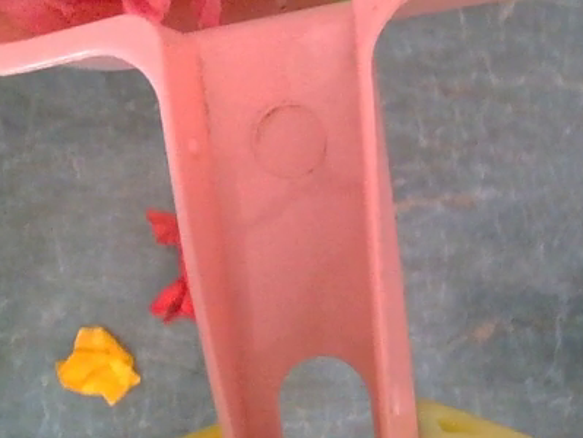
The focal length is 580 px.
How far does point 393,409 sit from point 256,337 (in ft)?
0.071

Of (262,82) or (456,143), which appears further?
(456,143)

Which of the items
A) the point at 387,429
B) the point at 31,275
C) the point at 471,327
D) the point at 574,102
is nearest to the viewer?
the point at 387,429

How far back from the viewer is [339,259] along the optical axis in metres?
0.077

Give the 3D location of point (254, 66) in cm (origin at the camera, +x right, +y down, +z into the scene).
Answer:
(-0.5, -2.0, 7.5)

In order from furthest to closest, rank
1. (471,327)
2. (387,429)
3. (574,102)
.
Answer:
(574,102) → (471,327) → (387,429)

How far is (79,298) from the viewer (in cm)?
39.6

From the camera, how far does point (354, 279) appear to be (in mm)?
77

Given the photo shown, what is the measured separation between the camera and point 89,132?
41.2cm

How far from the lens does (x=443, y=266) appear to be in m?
0.426

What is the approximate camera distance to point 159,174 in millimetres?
413

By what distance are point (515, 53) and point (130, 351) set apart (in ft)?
1.221

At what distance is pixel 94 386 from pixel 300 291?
340mm

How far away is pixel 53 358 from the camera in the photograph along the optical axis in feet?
1.276

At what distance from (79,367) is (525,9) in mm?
434

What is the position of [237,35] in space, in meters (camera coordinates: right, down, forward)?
(-0.007, -0.024, 0.075)

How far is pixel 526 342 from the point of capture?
1.395 ft

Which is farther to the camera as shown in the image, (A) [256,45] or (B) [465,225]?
(B) [465,225]

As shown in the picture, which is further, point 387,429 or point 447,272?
point 447,272

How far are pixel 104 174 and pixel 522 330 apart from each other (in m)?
0.327

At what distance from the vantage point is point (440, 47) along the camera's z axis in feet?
1.478

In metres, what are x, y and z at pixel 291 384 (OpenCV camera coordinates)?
(0.000, 0.116, 0.403)

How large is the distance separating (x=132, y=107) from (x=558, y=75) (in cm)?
33.7
